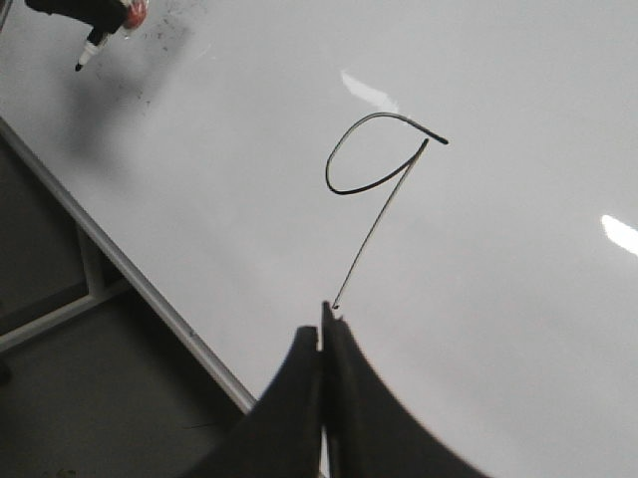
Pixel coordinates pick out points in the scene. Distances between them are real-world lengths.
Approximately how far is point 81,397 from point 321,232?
3.246ft

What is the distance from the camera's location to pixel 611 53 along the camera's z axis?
1.060ft

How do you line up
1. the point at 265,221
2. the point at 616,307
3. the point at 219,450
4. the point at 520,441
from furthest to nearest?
the point at 265,221, the point at 520,441, the point at 616,307, the point at 219,450

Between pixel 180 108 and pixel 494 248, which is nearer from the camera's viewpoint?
pixel 494 248

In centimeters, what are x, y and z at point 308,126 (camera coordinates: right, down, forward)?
(-0.7, -9.2, 44.7)

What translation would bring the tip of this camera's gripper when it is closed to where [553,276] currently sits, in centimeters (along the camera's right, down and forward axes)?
(15.8, 0.1, 21.8)

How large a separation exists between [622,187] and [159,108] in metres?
0.444

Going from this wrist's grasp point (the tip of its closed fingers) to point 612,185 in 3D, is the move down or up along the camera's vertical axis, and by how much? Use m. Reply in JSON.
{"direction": "up", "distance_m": 0.059}

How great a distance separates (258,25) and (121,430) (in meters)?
0.977

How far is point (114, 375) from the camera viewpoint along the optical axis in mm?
1156

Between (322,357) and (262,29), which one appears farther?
(262,29)

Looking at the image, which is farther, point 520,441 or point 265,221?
point 265,221

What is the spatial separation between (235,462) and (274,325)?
1.302 ft

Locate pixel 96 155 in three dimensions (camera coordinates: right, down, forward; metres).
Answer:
(-0.264, -0.086, 0.596)

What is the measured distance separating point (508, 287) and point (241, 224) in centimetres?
25.1

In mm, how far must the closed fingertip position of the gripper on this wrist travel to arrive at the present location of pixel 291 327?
335

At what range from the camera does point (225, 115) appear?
1.624ft

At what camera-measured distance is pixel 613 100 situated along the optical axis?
321 mm

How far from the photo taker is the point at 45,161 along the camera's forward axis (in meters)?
0.650

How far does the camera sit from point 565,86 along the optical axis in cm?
33.8

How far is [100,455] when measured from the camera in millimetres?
1090

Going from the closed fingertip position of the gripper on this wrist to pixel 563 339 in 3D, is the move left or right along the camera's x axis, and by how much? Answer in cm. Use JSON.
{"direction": "right", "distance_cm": 16.1}

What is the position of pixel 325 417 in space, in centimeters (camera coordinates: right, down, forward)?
(0.2, 3.5, 9.0)

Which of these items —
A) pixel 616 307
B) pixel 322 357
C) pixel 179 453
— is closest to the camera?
pixel 322 357

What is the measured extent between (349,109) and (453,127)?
0.309 ft

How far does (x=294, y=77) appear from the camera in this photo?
1.497ft

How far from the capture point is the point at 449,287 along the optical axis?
37.3 cm
